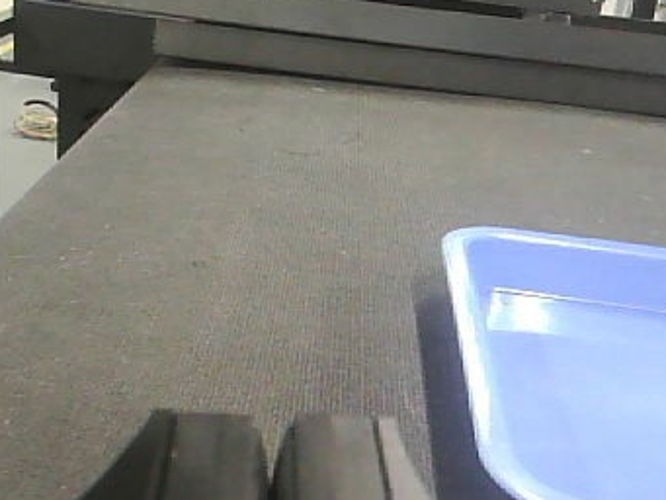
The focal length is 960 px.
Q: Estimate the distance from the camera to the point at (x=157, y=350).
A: 17.6 inches
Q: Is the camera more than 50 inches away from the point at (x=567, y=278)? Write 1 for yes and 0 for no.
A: 0
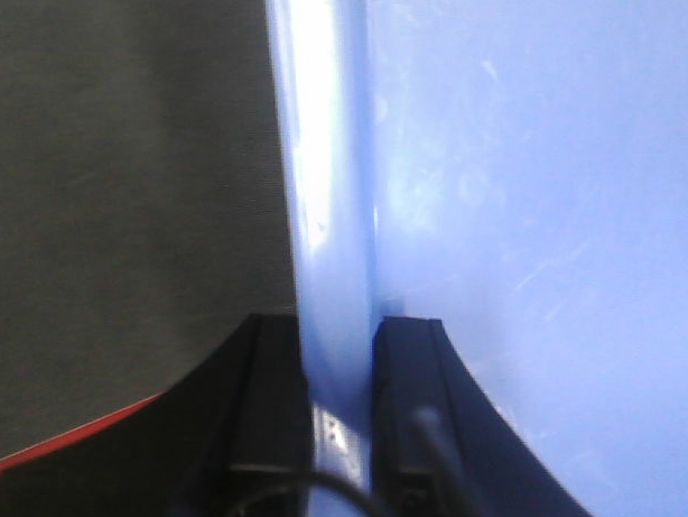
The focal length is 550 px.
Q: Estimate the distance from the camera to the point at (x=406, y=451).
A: 3.0 inches
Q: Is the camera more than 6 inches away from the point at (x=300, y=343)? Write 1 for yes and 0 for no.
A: 0
